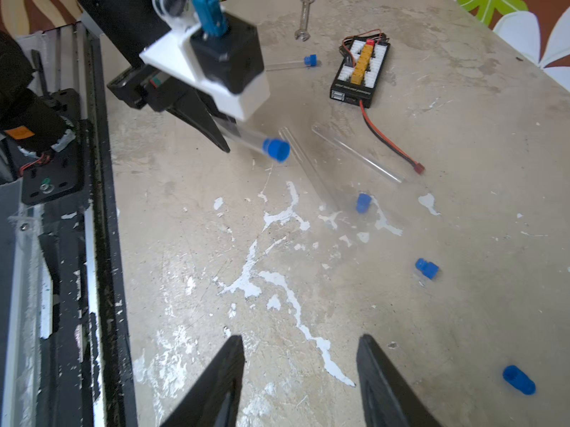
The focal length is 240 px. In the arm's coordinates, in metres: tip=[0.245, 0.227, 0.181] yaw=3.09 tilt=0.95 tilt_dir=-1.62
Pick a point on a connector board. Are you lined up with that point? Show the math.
Connector board: at (353, 88)
Where the gripper would land if it went straight down: (299, 349)
Gap right in the image ≈ 0.084 m
Gap up in the image ≈ 0.337 m
Image right, in the arm's axes = (cos(yaw), sin(yaw)) = (cos(3.09), sin(3.09)) = (-0.999, 0.052)
Image up, in the arm's axes = (-sin(yaw), cos(yaw)) = (-0.052, -0.999)
Move = gap right · image right + gap up · image up = 0.084 · (-0.999, 0.052) + 0.337 · (-0.052, -0.999) = (-0.101, -0.332) m
Target = tip + move = (0.245, 0.227) + (-0.101, -0.332) = (0.144, -0.105) m
Length of the move = √((-0.101)² + (-0.332)²) = 0.347 m
Lined up (within 0.02 m)? 0.347 ≥ 0.02, so no
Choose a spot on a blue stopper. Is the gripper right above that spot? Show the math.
Blue stopper: at (514, 377)
Where the gripper would land if it went straight down: (299, 349)
Gap right in the image ≈ 0.200 m
Gap up in the image ≈ -0.021 m
Image right, in the arm's axes = (cos(yaw), sin(yaw)) = (cos(3.09), sin(3.09)) = (-0.999, 0.052)
Image up, in the arm's axes = (-sin(yaw), cos(yaw)) = (-0.052, -0.999)
Move = gap right · image right + gap up · image up = 0.200 · (-0.999, 0.052) + (-0.021) · (-0.052, -0.999) = (-0.199, 0.031) m
Target = tip + move = (0.245, 0.227) + (-0.199, 0.031) = (0.046, 0.258) m
Length of the move = √((-0.199)² + 0.031²) = 0.201 m
Lined up (within 0.02 m)? 0.201 ≥ 0.02, so no
